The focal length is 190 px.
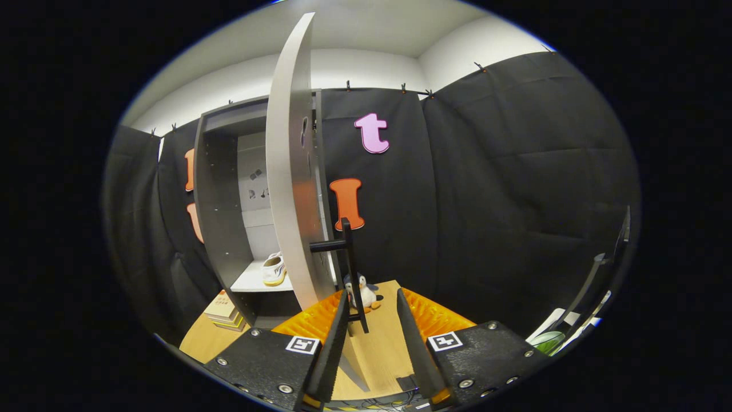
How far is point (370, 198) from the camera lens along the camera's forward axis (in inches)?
41.51

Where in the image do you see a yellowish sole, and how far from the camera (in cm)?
[275, 282], 45.9 cm

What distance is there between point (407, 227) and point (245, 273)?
2.944 feet

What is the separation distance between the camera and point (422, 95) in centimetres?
109.6

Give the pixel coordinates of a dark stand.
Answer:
(600,280)

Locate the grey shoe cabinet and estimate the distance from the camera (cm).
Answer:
[220,217], 45.6 cm

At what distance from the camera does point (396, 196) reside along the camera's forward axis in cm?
108.4

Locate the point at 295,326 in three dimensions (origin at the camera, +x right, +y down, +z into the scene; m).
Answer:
(-0.044, 0.077, 0.085)

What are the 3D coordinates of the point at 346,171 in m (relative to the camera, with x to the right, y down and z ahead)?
(-0.134, -0.267, 1.007)

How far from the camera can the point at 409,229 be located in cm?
111.4

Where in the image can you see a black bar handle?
(351,269)

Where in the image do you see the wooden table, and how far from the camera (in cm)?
[383,343], 50.3 cm

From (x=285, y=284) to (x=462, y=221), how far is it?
3.149 feet

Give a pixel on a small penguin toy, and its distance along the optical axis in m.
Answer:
[366,293], 0.714 m

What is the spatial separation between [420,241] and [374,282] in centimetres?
41.1

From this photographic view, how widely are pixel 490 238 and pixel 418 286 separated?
62.2 cm

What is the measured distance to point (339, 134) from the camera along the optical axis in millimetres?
974

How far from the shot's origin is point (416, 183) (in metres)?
1.103

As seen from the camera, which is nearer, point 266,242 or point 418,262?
point 266,242

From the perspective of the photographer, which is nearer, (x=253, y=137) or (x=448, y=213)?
(x=253, y=137)

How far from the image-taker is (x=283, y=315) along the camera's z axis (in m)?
0.546

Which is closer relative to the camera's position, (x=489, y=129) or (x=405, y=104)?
(x=489, y=129)

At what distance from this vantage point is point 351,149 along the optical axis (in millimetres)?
1001
